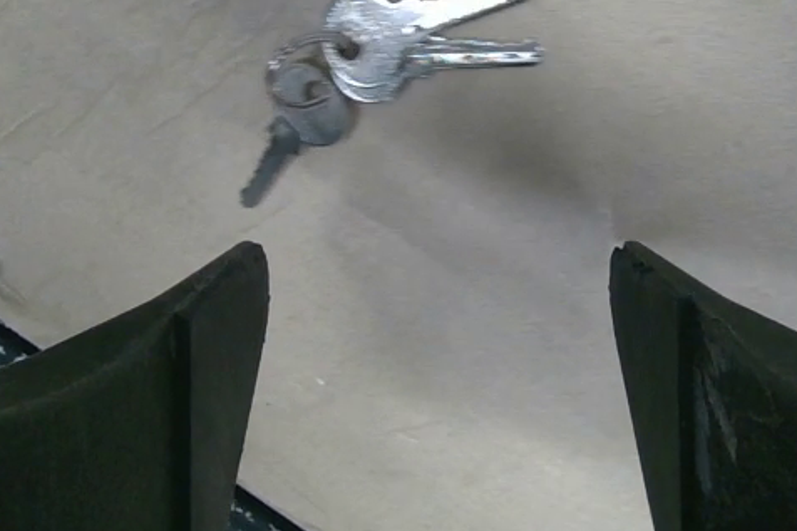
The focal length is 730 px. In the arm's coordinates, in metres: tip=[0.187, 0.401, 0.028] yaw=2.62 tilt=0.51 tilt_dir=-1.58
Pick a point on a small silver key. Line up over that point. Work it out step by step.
Small silver key: pixel (395, 52)
Spot straight below the gripper: (461, 216)
Error right in the image: about -0.013 m
Error up in the image: about 0.037 m
Image right, in the arm's axes = (cos(yaw), sin(yaw)) = (cos(2.62), sin(2.62)) = (-0.867, 0.498)
Image up, in the arm's axes = (-sin(yaw), cos(yaw)) = (-0.498, -0.867)
Move = error right * image right + error up * image up = -0.013 * (-0.867, 0.498) + 0.037 * (-0.498, -0.867) = (-0.007, -0.039) m
New position = tip + move = (0.187, 0.401) + (-0.007, -0.039) = (0.180, 0.362) m
Length of the move = sqrt((-0.007)^2 + (-0.039)^2) = 0.040 m
Lined up already (within 0.02 m)? 0.040 >= 0.02, so no
